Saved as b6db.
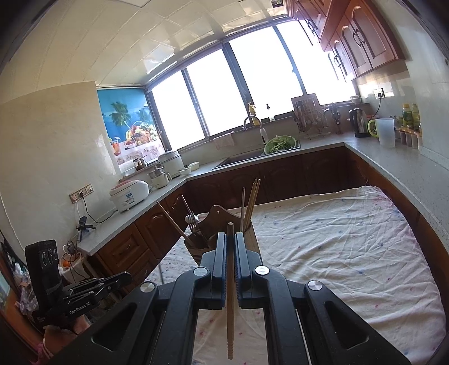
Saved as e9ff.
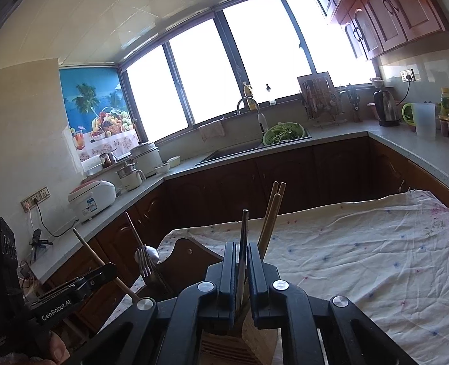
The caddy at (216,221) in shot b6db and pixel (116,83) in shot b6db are 2.389 m apart.
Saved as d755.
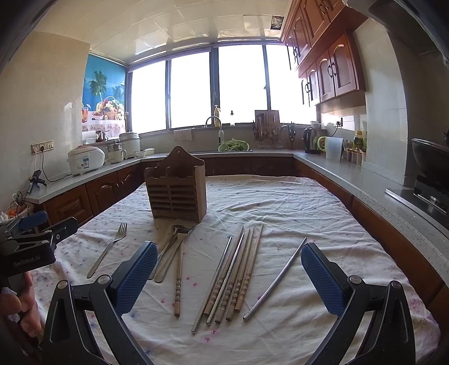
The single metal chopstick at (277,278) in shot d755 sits 0.230 m from the camera.
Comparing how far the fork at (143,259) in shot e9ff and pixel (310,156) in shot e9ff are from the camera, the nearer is the fork at (143,259) in shot e9ff.
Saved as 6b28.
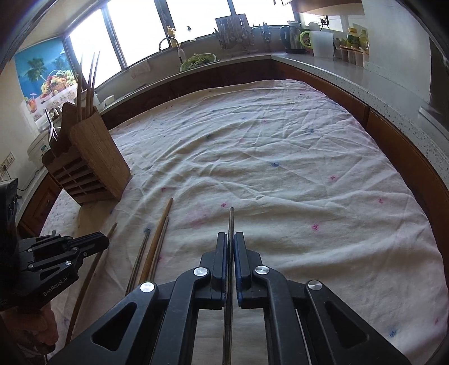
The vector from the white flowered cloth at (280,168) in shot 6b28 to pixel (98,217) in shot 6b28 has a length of 0.283 m.
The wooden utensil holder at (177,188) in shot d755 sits 0.402 m from the camera.
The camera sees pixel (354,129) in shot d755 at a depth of 1.098 m.
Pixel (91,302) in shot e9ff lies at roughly 0.694 m from the camera.
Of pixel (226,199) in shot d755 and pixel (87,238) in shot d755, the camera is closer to pixel (87,238) in shot d755.
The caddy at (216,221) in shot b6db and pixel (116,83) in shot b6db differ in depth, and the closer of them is the caddy at (216,221) in shot b6db.
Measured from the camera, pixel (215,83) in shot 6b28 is 1.007 m away.
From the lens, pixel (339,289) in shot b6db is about 0.250 m away.
